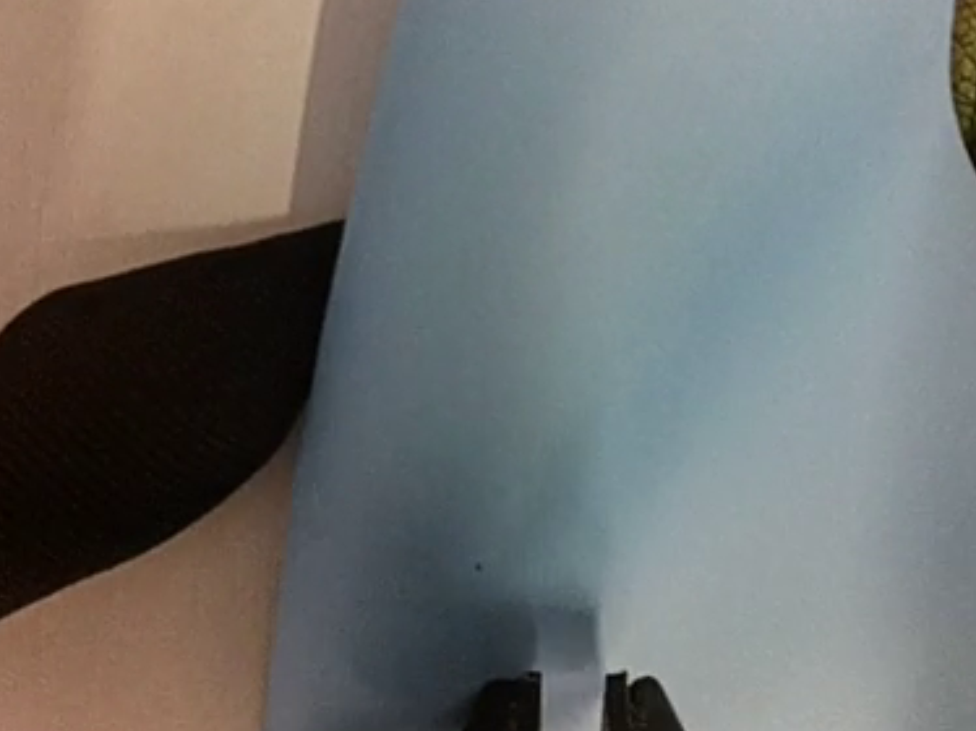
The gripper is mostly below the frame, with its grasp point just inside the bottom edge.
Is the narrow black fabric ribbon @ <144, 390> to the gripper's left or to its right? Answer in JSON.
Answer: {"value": "left"}
